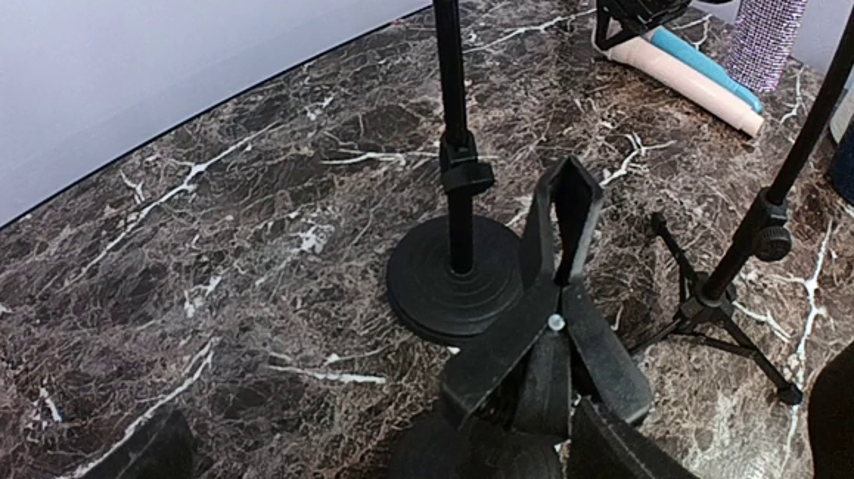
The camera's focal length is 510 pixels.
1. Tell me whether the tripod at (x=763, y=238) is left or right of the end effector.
right
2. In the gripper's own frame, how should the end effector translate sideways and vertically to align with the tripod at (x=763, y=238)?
right 19.5 centimetres, then down 2.4 centimetres
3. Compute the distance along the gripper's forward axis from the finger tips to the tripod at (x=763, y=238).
10.8 centimetres
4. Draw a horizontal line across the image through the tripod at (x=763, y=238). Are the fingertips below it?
yes
